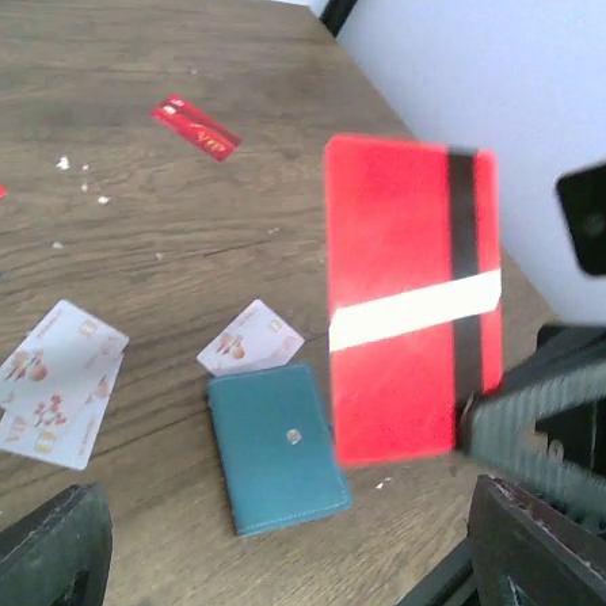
Q1. If someone at the camera is told to take the leftmost of the two, which do they pick, the blue VIP card @ (284, 476) or the white VIP card @ (42, 385)?
A1. the white VIP card

Q2. Compared with the spot now at the image centre, does the white VIP card @ (42, 385) slip out of the picture earlier or later when the camera turns left?
A2. later

Q3. Moving your eyes upward from the bottom of the picture, which do you hit first: the white VIP card @ (42, 385) or the blue VIP card @ (284, 476)?
A3. the blue VIP card

